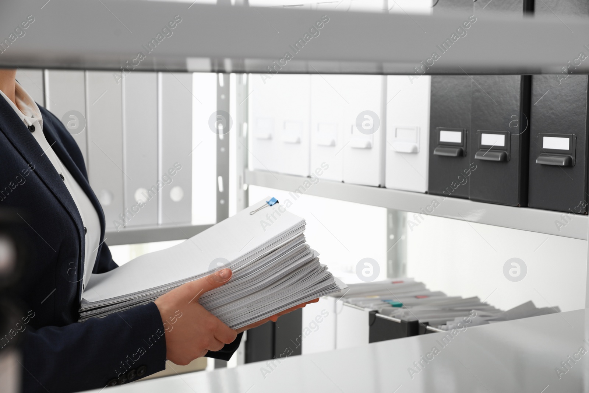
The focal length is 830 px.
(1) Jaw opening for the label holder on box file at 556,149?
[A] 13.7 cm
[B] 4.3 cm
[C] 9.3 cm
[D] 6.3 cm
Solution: [D] 6.3 cm
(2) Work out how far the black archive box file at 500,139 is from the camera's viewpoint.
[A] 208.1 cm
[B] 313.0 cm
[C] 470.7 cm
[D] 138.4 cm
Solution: [D] 138.4 cm
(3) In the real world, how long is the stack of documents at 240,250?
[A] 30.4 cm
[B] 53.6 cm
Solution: [A] 30.4 cm
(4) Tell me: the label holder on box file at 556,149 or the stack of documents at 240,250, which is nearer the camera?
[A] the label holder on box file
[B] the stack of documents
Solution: [B] the stack of documents
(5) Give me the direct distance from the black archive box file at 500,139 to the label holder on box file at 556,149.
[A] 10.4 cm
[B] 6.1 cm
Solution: [A] 10.4 cm
